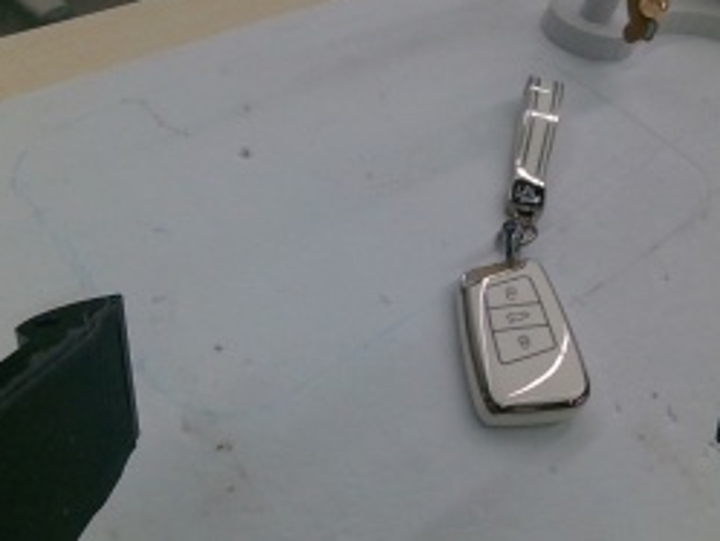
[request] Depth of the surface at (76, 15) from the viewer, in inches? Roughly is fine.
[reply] 57 in
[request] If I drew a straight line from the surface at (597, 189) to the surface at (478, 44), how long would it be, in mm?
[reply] 126 mm
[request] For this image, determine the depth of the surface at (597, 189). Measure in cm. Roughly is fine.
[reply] 31 cm
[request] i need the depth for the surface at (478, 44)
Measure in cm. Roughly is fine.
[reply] 38 cm
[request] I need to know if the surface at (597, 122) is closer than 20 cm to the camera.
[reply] no
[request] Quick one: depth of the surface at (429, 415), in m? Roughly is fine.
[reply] 0.22 m
